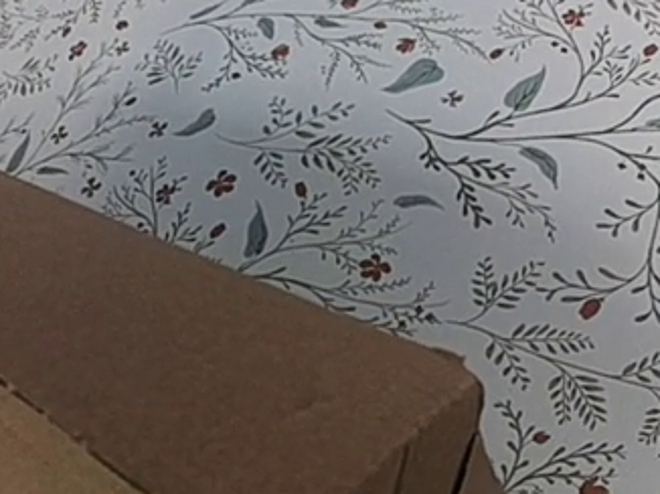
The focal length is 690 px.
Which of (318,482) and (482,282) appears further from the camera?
(482,282)

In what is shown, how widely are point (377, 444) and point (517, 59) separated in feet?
1.04

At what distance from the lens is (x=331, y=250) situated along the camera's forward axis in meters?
0.34

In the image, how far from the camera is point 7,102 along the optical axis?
48.1 cm

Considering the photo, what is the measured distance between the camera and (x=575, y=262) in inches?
11.69

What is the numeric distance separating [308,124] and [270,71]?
5.2cm

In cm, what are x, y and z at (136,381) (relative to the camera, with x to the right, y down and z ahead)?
(-2.5, 1.7, 8.6)

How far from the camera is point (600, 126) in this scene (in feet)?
1.06

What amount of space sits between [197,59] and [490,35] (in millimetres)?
184

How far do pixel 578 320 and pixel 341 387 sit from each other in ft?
0.74

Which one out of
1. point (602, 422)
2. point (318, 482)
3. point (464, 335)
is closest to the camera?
point (318, 482)

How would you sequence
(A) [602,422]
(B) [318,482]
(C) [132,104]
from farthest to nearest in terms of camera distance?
(C) [132,104]
(A) [602,422]
(B) [318,482]

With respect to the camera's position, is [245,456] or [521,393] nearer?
[245,456]

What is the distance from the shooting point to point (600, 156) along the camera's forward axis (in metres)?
0.32

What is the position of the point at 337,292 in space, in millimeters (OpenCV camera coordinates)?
(3, 22, 327)

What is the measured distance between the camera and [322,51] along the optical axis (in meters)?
0.40

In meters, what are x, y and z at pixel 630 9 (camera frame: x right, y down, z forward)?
(0.168, -0.135, 0.348)

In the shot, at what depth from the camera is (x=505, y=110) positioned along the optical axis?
0.34 metres

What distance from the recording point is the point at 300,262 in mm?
340

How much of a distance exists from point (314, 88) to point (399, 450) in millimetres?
329

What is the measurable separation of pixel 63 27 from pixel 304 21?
21.3 cm

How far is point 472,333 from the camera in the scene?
0.30 m
